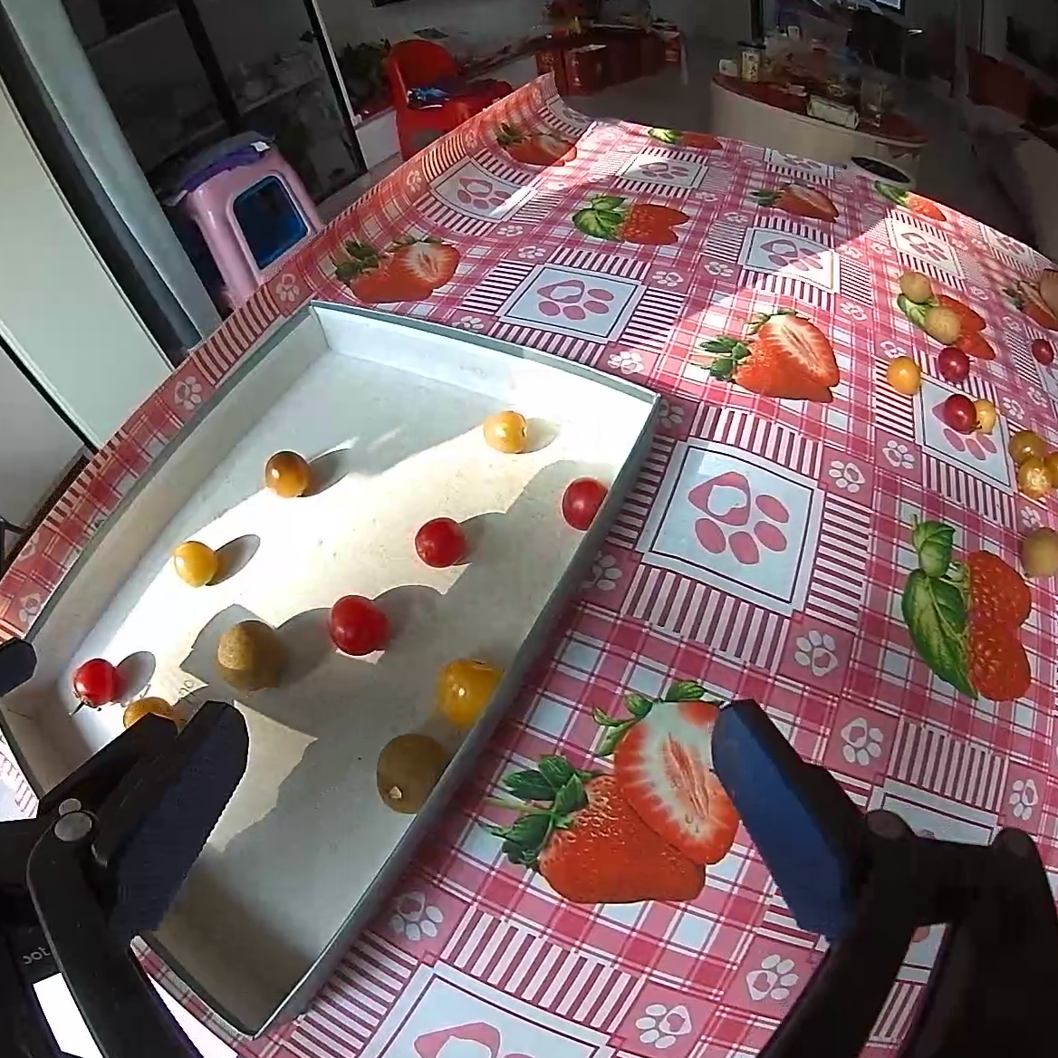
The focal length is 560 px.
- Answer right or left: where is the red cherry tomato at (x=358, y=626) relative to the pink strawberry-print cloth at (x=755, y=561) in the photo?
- Left
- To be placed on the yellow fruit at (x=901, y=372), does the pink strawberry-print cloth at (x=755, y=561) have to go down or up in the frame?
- Up
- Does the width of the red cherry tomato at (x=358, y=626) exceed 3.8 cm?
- No
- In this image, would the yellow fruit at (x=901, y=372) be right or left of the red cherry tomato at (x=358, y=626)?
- Right
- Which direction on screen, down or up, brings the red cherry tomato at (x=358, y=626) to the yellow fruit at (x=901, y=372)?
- Up
